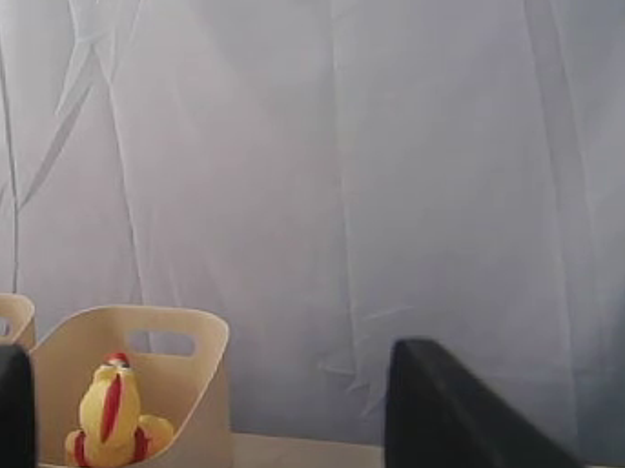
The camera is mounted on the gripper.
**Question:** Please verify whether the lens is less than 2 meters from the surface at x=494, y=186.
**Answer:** Yes.

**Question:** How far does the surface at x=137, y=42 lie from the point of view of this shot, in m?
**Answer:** It's roughly 0.918 meters from the lens.

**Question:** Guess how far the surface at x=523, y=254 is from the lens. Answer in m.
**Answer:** It's 0.948 meters away.

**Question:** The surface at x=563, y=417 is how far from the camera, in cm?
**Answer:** About 101.8 centimeters from the camera.

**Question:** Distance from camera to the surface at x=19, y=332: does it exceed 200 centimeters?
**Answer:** No.

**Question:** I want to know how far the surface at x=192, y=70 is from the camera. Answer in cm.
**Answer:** Looks like 92.1 centimeters.

